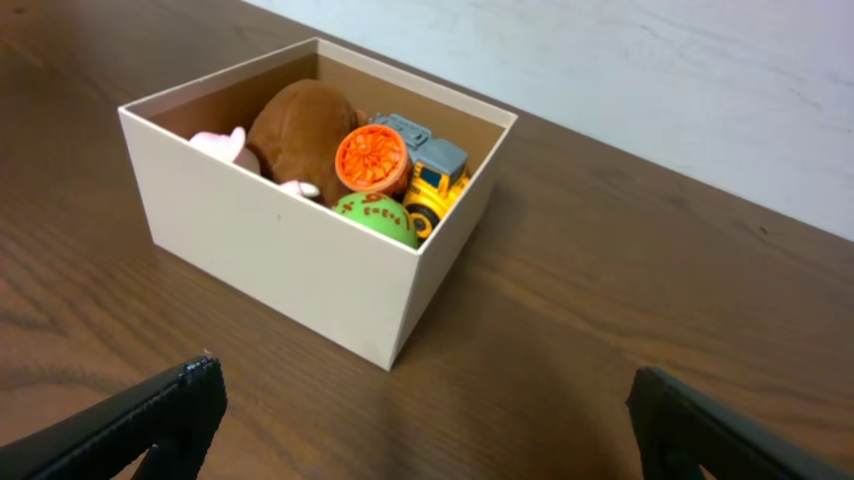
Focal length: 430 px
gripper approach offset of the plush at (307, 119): 0.239 m.
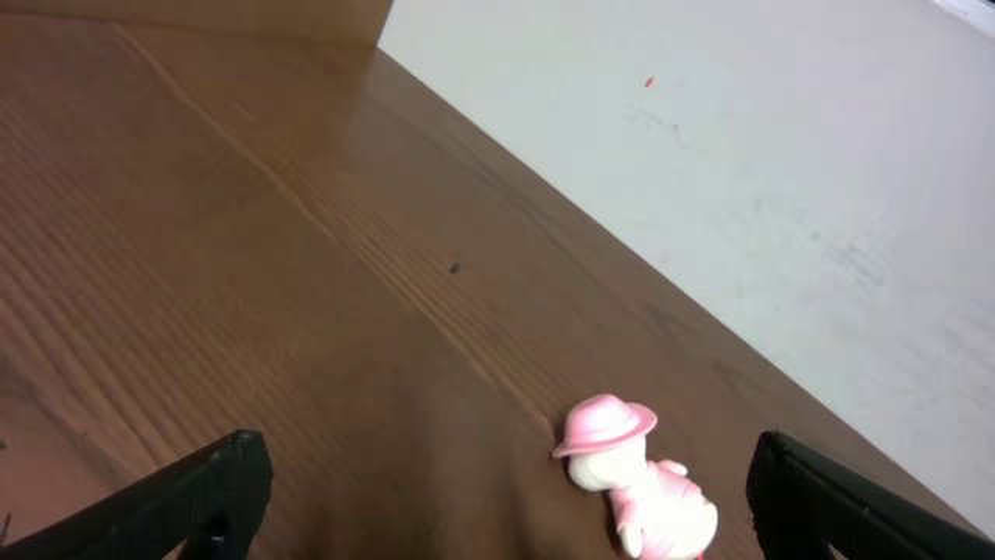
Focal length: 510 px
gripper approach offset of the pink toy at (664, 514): 0.126 m.
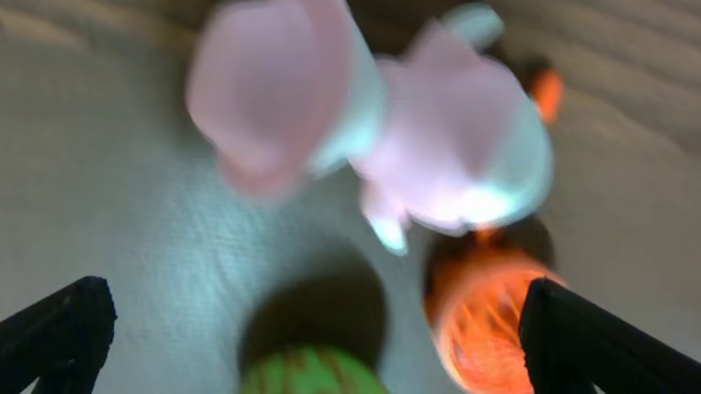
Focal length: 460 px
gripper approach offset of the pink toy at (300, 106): 0.031 m.
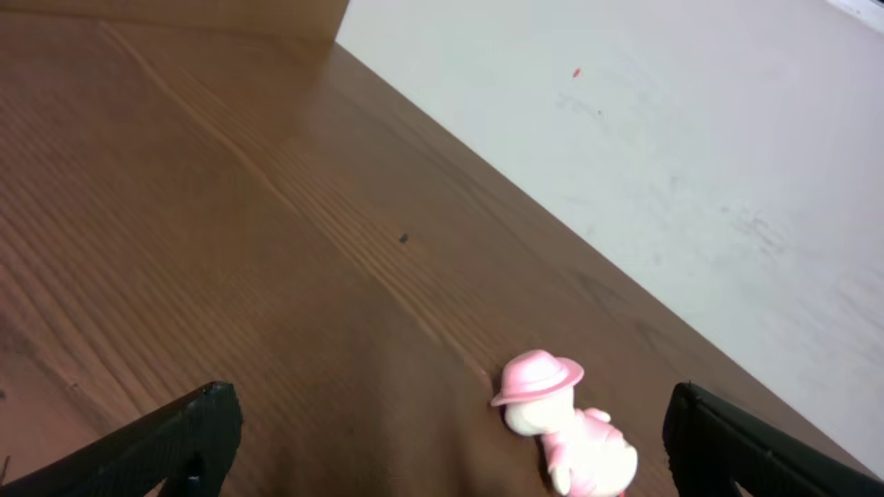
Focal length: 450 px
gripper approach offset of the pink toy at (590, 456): 0.126 m.
